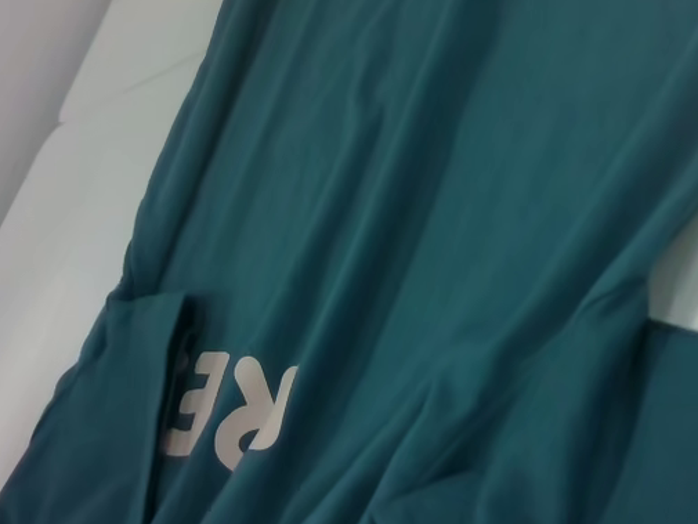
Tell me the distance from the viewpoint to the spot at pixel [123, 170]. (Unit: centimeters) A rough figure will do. Its depth is about 67 centimeters.
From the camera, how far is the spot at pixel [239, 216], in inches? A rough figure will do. Looks like 19 inches.
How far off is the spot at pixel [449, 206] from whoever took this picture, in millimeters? Estimated at 350 millimeters.
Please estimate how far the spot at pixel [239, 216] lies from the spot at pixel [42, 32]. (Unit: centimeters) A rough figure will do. Approximately 57 centimeters.
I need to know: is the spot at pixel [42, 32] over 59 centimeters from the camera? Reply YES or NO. YES
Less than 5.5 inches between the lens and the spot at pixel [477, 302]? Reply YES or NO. NO
